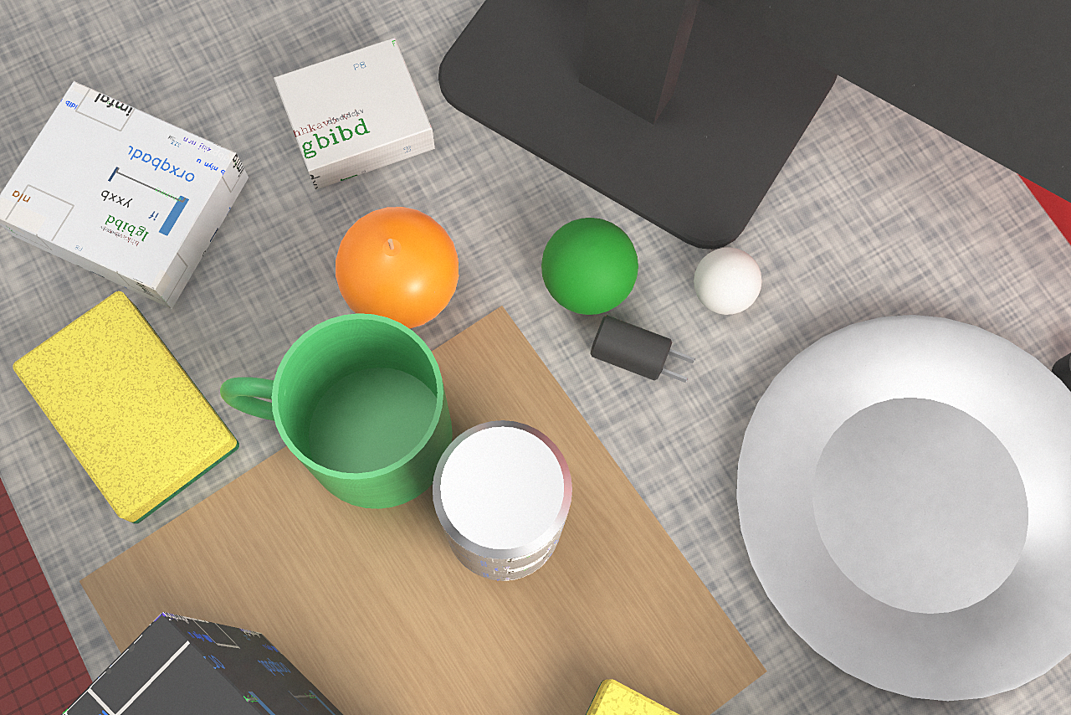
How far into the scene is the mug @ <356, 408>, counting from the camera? 26.1 inches
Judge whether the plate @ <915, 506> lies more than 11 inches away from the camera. yes
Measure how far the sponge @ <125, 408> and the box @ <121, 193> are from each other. 5.0 inches
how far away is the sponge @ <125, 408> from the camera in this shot 25.1 inches
